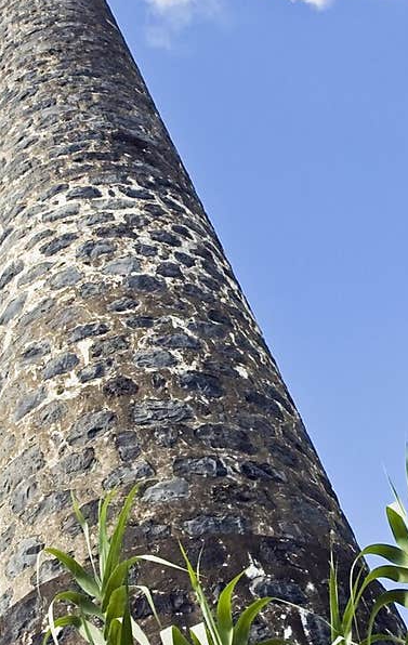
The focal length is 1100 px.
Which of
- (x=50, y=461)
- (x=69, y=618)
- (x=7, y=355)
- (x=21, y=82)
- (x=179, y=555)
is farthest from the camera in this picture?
(x=21, y=82)

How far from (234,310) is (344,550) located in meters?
1.32

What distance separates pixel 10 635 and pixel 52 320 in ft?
4.29

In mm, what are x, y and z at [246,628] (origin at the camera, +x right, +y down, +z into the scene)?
(72, 526, 1842)

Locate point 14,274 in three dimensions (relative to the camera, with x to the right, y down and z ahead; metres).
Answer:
(-0.75, -0.18, 4.44)

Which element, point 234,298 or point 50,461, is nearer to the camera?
point 50,461

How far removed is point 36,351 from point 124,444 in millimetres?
728

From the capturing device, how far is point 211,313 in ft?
13.5

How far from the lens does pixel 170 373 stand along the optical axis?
12.0 feet

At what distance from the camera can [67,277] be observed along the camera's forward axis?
13.7 ft

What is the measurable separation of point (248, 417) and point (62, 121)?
2287 millimetres

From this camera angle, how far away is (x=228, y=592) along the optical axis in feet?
5.85

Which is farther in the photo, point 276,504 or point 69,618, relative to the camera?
point 276,504

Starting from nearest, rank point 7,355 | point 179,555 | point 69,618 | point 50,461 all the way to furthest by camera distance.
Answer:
point 69,618 → point 179,555 → point 50,461 → point 7,355

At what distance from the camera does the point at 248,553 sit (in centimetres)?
300

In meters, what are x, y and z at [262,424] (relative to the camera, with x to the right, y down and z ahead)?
(0.19, 0.34, 3.61)

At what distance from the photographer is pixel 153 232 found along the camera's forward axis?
4.47 meters

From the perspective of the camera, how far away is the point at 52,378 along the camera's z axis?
3759 millimetres

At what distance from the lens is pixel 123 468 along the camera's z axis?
3285 mm

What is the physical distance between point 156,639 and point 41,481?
88cm

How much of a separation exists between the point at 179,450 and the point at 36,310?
107 centimetres

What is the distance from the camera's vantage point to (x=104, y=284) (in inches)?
161
